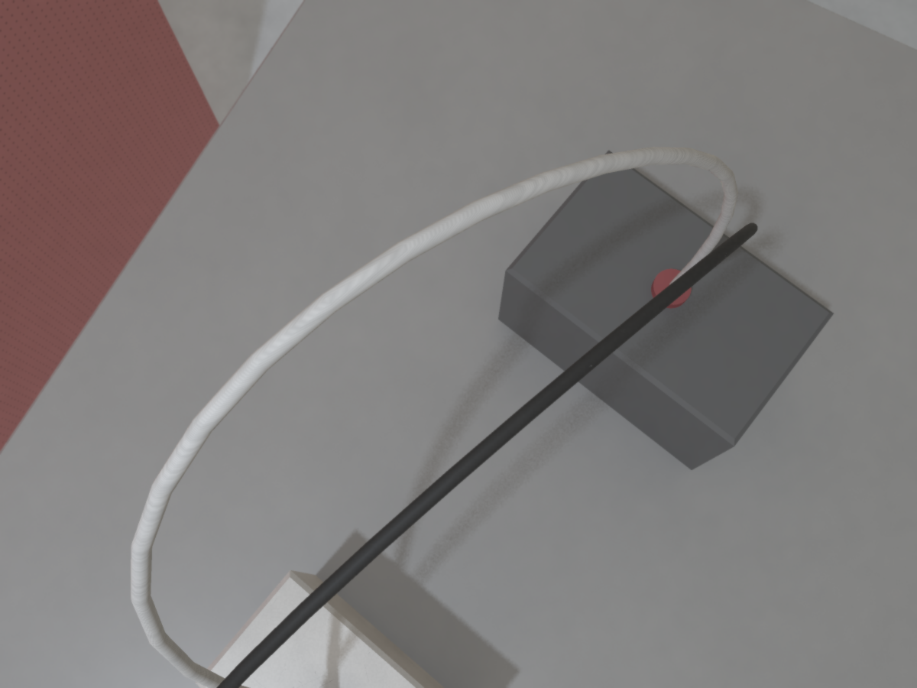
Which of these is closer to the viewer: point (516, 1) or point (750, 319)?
point (750, 319)
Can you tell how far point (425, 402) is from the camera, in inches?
18.7 inches
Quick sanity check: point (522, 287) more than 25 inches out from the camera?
no
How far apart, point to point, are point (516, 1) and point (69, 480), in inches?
13.8 inches
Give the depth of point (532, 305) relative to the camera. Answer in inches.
16.8 inches
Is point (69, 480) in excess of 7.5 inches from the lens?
yes
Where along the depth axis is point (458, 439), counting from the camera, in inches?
18.5 inches
